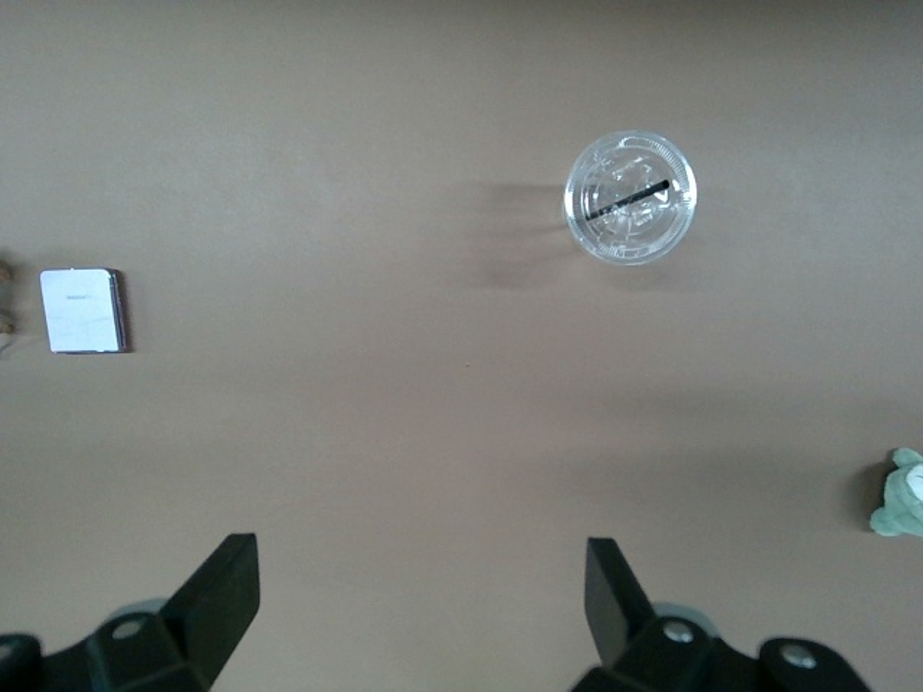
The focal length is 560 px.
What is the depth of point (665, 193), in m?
0.412
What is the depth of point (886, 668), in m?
0.622
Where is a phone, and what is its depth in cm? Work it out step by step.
Position in the image: (82, 310)
Edges: (79, 268), (87, 354)
Size in the image = sqrt((87 - 79)^2 + (354 - 268)^2) = 86 px
True size: about 8.8 cm
Depth = focal length * true size / size in the image = 560 * 8.8 / 86 = 57.3 cm
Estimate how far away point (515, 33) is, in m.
0.530
